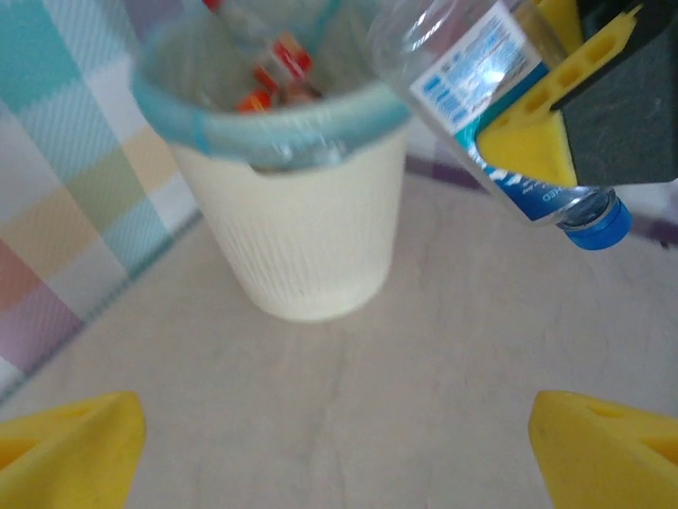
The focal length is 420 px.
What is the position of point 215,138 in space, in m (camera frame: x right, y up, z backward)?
(-0.086, 0.086, -0.305)

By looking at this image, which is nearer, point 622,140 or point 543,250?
point 622,140

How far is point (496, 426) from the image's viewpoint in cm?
42.4

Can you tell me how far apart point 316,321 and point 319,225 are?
0.587ft

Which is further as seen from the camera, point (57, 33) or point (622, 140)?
point (57, 33)

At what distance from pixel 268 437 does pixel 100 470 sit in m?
0.390

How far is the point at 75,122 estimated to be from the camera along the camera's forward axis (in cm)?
48.0

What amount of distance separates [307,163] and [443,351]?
11.39 inches

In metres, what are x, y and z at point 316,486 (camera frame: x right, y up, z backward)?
(-0.016, -0.224, -0.401)

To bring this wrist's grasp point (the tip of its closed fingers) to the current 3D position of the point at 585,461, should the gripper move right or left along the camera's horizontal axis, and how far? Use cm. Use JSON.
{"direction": "right", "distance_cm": 4.5}

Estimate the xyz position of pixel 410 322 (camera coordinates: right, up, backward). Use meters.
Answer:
(0.096, -0.083, -0.515)

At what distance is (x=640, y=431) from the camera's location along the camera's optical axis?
70 millimetres

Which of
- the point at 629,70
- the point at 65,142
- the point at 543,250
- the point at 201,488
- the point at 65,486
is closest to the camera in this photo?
the point at 65,486

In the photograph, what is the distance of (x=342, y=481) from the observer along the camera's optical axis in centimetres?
40.2

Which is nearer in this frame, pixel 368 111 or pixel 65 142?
pixel 368 111

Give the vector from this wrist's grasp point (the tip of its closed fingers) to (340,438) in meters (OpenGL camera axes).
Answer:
(0.007, -0.154, -0.337)

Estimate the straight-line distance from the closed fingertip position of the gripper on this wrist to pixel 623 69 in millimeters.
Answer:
131

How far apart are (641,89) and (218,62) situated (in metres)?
0.408

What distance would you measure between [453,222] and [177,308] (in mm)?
415

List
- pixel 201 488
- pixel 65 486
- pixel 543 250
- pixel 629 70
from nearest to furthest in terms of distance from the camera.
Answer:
pixel 65 486 → pixel 629 70 → pixel 201 488 → pixel 543 250

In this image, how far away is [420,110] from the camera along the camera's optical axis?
0.166 m

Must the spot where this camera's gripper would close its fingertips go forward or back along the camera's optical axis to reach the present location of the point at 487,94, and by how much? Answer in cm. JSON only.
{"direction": "forward", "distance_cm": 6.6}

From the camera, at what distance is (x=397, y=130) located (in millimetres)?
360

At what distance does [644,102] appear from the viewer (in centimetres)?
13.1

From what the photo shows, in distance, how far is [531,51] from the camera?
15.3 cm

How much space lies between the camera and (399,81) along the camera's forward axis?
0.158 m

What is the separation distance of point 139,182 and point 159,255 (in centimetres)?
12.5
